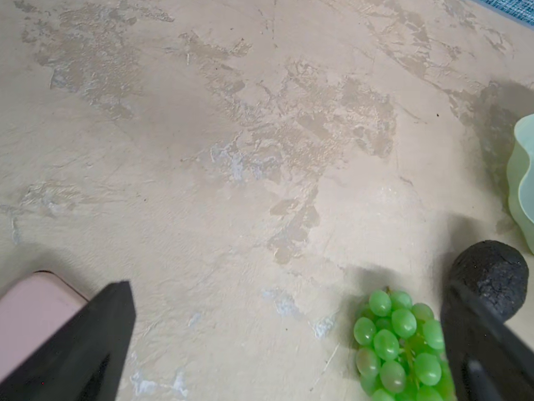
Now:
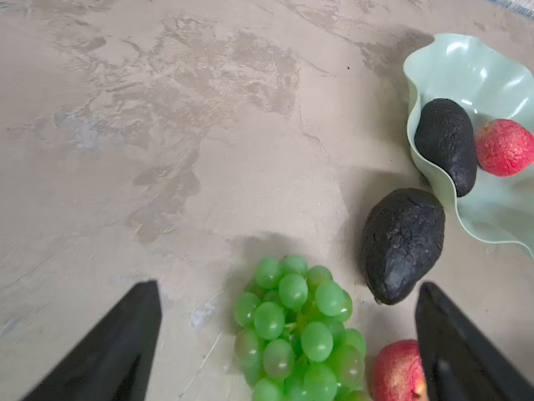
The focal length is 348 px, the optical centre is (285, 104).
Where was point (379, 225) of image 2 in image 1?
[469, 273]
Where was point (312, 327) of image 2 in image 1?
[423, 357]
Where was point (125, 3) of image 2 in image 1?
[258, 49]
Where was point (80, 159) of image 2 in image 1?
[232, 189]
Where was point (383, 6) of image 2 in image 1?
[468, 52]
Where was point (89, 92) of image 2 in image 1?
[235, 131]
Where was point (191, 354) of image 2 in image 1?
[317, 358]
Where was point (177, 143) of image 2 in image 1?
[301, 179]
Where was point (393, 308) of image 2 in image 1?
hidden
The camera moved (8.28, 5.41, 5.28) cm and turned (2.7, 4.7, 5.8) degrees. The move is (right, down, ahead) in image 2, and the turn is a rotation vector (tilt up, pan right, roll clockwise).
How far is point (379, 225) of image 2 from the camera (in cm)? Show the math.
Match in image 1: (469, 273)
Lens distortion: small, but non-square pixels can throw off triangulation
Depth by eye ≈ 27.1 cm
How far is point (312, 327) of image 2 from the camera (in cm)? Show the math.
Match in image 1: (423, 357)
Lens distortion: small, but non-square pixels can throw off triangulation
Depth by eye ≈ 20.1 cm
